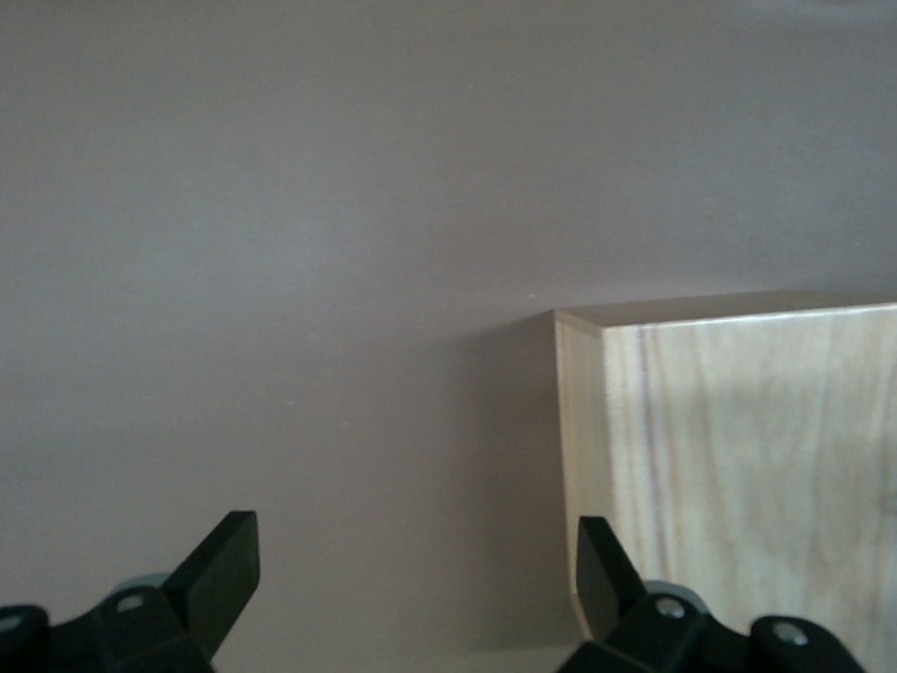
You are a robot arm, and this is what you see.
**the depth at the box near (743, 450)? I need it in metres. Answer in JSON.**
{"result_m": 0.410}

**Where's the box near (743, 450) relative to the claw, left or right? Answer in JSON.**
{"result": "right"}

